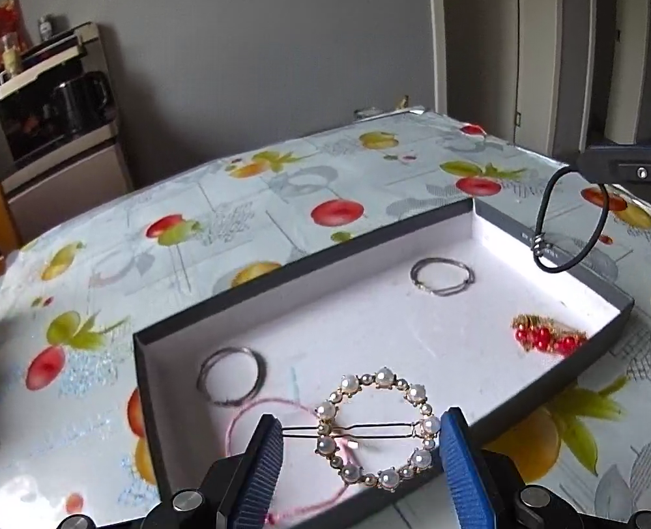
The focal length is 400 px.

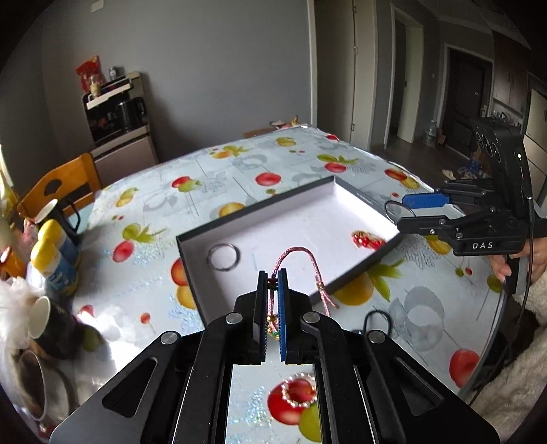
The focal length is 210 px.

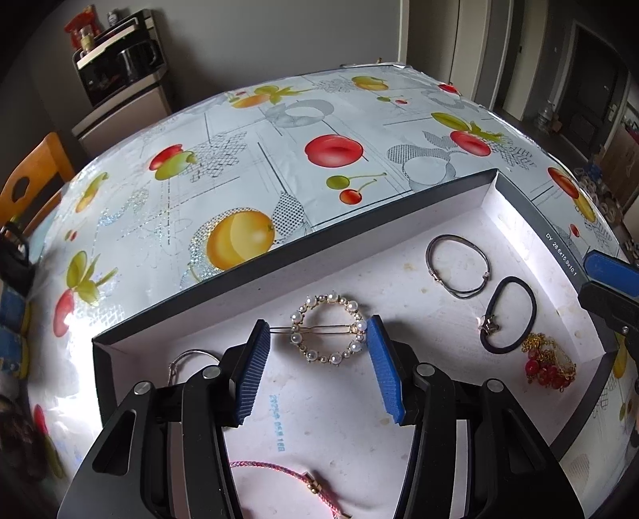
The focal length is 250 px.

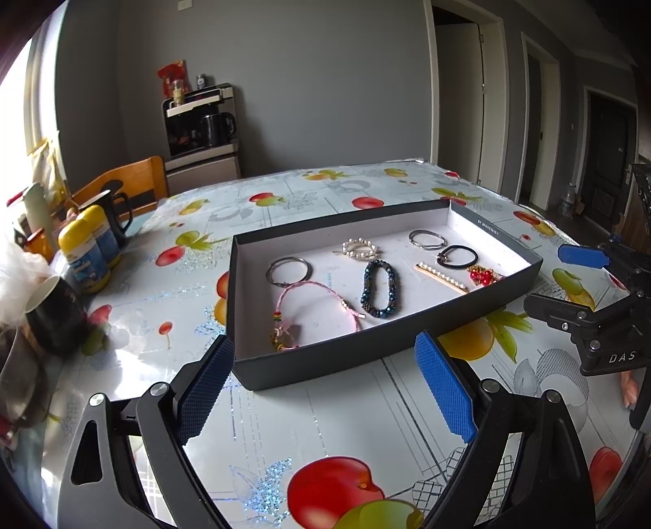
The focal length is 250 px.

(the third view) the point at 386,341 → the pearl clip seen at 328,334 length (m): 0.039
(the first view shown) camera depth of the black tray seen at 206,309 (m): 0.268
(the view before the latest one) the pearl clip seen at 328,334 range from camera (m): 0.127
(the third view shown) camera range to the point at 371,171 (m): 0.197
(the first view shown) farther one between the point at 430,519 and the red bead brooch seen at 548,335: red bead brooch seen at 548,335
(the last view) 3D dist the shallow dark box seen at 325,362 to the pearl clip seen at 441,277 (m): 0.152
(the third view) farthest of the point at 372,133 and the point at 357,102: point at 357,102
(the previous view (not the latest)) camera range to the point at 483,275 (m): 0.138
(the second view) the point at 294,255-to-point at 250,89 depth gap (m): 0.992
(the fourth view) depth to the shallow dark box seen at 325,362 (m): 0.155
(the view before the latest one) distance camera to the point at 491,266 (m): 0.140
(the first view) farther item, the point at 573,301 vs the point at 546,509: point at 573,301
